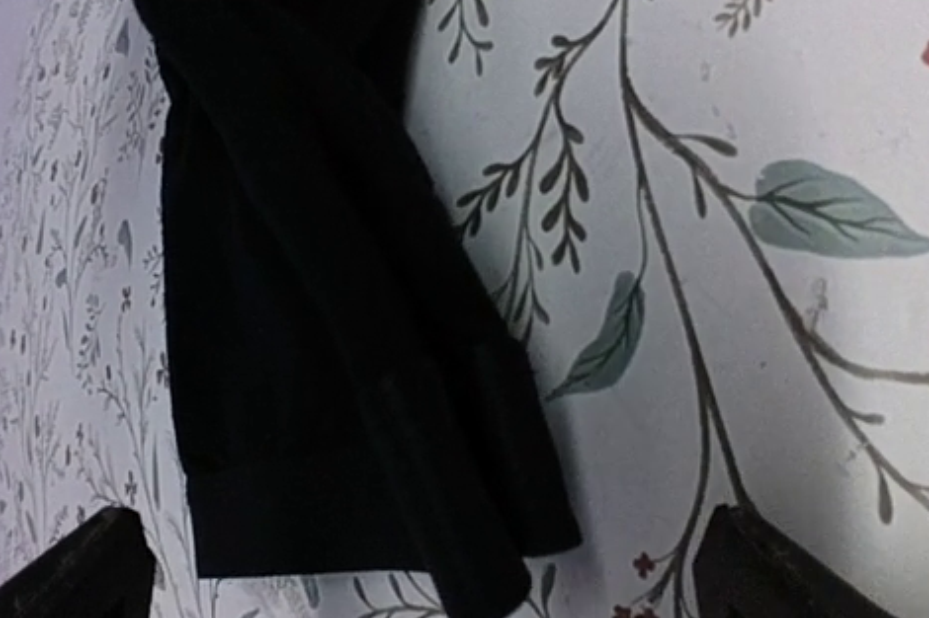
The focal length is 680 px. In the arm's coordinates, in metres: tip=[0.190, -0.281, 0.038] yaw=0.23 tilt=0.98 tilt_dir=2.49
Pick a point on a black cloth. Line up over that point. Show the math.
Black cloth: at (321, 366)
Spot straight below the gripper: (500, 534)
Offset right in the picture ≈ -0.055 m
Offset up in the picture ≈ 0.030 m
Picture right, in the arm's axes = (cos(yaw), sin(yaw)) = (cos(0.23), sin(0.23)) = (0.974, 0.228)
Picture up, in the arm's axes = (-sin(yaw), cos(yaw)) = (-0.228, 0.974)
Move = offset right · picture right + offset up · picture up = -0.055 · (0.974, 0.228) + 0.030 · (-0.228, 0.974) = (-0.060, 0.017) m
Goal = tip + move = (0.190, -0.281) + (-0.060, 0.017) = (0.130, -0.264) m
Distance to move = √((-0.060)² + 0.017²) = 0.062 m
Lined up to begin with (within 0.02 m)? 0.062 ≥ 0.02, so no
